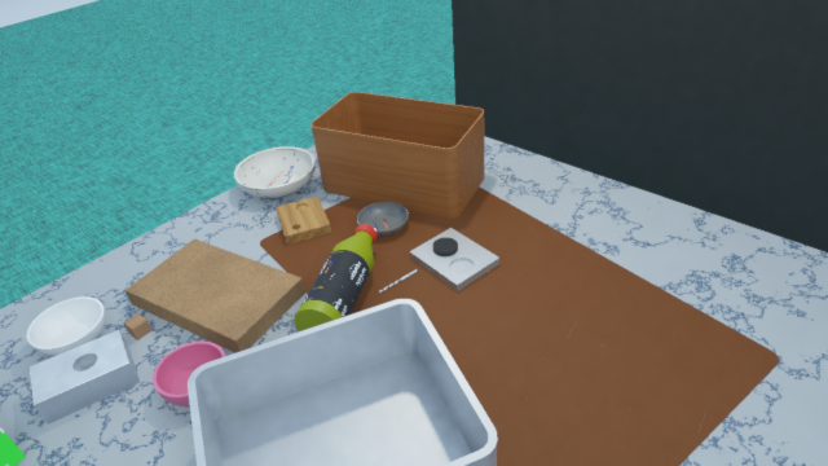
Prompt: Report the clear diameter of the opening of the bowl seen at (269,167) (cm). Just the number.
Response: 12

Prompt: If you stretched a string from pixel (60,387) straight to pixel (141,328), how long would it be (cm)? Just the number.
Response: 11

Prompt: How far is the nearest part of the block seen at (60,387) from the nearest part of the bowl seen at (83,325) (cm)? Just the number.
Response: 1

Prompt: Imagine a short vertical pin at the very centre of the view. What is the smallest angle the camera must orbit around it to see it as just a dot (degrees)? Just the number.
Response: 53

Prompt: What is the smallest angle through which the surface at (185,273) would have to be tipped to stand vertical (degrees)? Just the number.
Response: 90

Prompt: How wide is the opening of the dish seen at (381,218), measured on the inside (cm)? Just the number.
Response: 7

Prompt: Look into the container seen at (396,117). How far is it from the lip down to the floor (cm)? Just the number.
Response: 11

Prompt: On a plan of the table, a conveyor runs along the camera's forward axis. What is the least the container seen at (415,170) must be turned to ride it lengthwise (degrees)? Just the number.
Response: 61

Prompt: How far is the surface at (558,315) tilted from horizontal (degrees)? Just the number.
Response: 0

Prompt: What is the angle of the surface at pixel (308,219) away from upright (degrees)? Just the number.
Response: 90

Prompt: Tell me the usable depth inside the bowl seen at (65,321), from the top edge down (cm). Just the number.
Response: 3

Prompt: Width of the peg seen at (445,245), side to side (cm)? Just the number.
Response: 3

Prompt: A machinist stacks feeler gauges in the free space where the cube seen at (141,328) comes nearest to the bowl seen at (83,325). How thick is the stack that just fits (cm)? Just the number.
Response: 2

